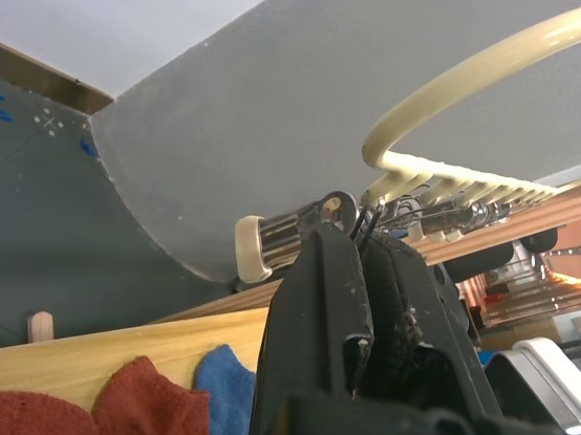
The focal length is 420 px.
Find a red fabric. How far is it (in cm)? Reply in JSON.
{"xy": [152, 420], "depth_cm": 28.2}
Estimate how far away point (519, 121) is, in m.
0.626
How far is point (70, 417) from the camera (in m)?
0.241
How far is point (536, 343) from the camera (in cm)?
14.7
